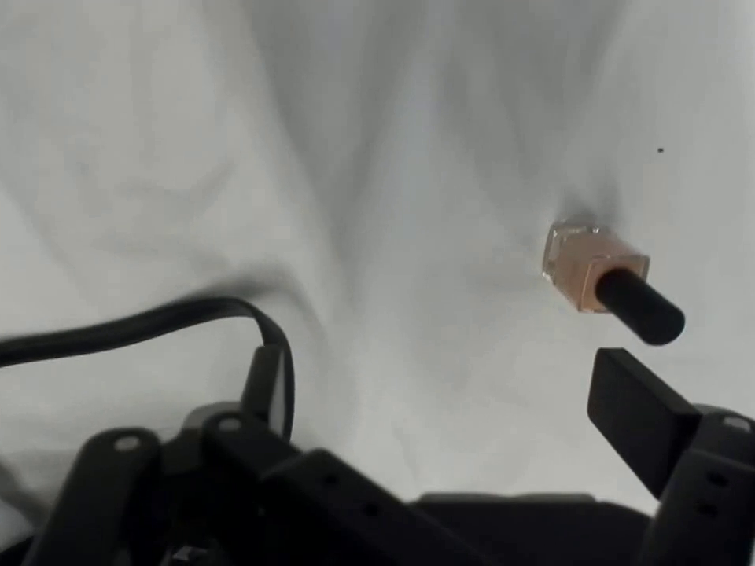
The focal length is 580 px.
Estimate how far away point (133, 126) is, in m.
0.254
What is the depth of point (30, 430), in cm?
32.1
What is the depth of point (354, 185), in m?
0.266
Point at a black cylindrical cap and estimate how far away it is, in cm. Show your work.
Pixel: (630, 299)
Edges: (601, 276), (676, 337)
Size in pixels = sqrt((676 - 601)**2 + (337 - 276)**2) = 97 px
Real size ~ 3.8 cm
Distance = focal length * real size / size in pixels = 580 * 3.8 / 97 = 22.7 cm
